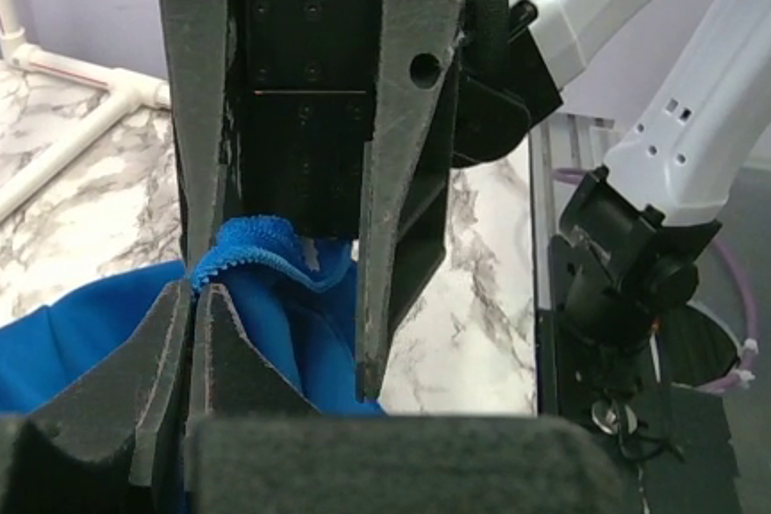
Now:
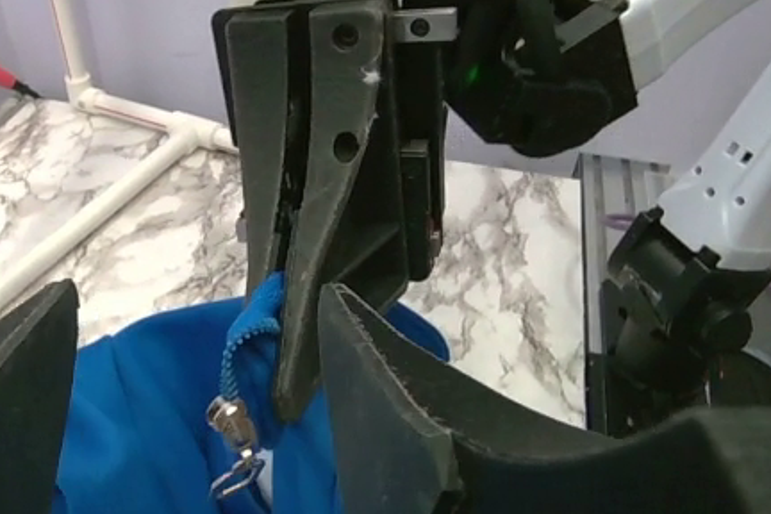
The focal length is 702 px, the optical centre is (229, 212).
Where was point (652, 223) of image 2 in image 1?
[599, 183]
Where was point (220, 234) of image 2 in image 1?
[165, 196]
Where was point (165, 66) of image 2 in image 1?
[104, 21]
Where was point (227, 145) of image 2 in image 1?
[169, 104]
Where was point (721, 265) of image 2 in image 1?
[666, 223]
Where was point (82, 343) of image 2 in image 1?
[22, 314]
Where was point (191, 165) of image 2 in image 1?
[134, 124]
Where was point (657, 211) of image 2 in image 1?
[603, 170]
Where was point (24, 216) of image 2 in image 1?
out of view
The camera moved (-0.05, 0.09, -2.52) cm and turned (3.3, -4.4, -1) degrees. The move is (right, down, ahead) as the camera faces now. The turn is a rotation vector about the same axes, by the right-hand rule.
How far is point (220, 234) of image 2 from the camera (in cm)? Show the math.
In image 1: (165, 196)
Lens distortion: small
Without the rotation = (165, 196) rotated by (-3.3, 4.4, 1) degrees = (219, 236)
Parallax in y = 236 − 234 = 2 px, too small to triangulate
Depth ≈ 72.6 cm
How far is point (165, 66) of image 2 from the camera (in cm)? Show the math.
In image 1: (104, 21)
Lens distortion: small
Without the rotation = (104, 21) rotated by (-3.3, 4.4, 1) degrees = (163, 64)
Parallax in x = 163 − 165 = -2 px, too small to triangulate
Depth ≈ 91.9 cm
